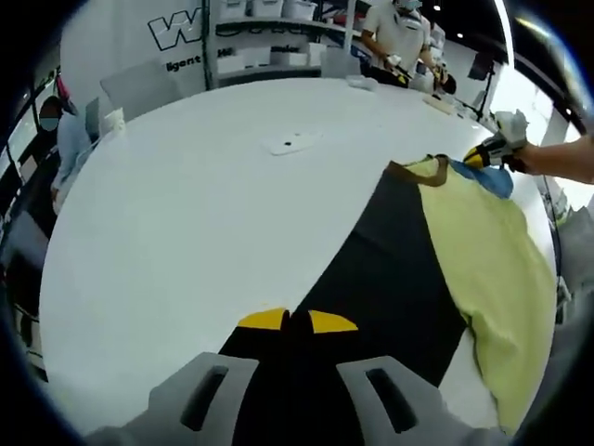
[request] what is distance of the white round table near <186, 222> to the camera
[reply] about 171 millimetres
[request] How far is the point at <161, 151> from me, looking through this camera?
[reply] about 265 millimetres
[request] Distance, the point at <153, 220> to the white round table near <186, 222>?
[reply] about 45 millimetres
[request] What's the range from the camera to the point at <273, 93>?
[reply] about 495 millimetres
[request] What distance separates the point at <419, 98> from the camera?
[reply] about 848 millimetres
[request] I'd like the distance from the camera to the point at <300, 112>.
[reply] about 372 millimetres
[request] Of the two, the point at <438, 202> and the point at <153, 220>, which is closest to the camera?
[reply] the point at <153, 220>
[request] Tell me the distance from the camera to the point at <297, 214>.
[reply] about 186 millimetres
